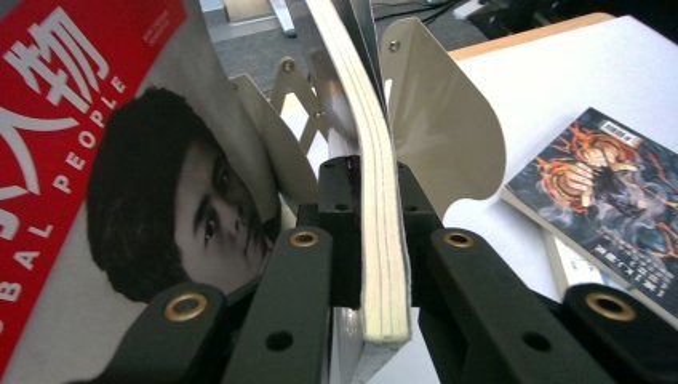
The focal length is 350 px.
Question: distance camera the point at x=29, y=52
a) 4.4 inches b) 2.1 inches c) 0.5 inches d) 1.0 inches
Answer: a)

Question: What's the depth of the point at x=136, y=199 in this frame?
a) 3.6 inches b) 9.8 inches c) 5.9 inches d) 2.2 inches
Answer: c)

Question: Give me the depth of the point at x=226, y=36.
a) 15.2 inches b) 30.9 inches c) 63.1 inches
Answer: c)

Question: Please tell me the depth of the point at x=650, y=133 as seen from the camera.
a) 16.6 inches b) 33.4 inches
Answer: a)

Question: please estimate depth for the point at x=32, y=80
a) 4.4 inches b) 7.8 inches
Answer: a)

